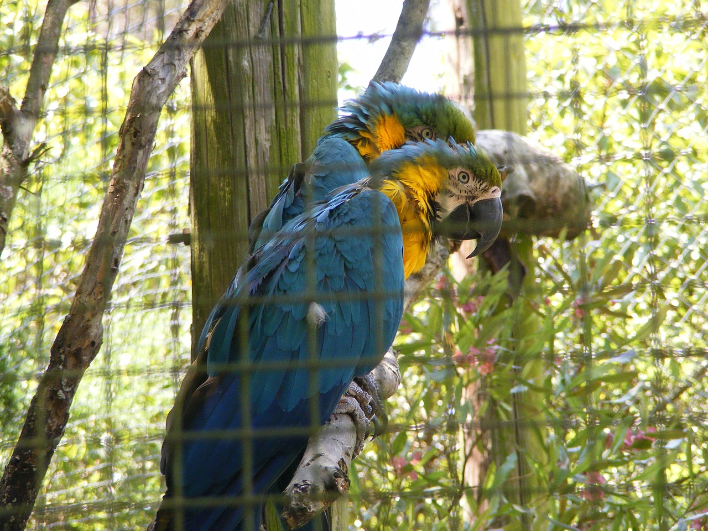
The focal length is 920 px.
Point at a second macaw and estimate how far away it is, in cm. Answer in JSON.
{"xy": [364, 139], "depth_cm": 89.9}
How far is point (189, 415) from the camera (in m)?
0.704
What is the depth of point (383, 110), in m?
0.904
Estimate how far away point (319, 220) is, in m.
0.742
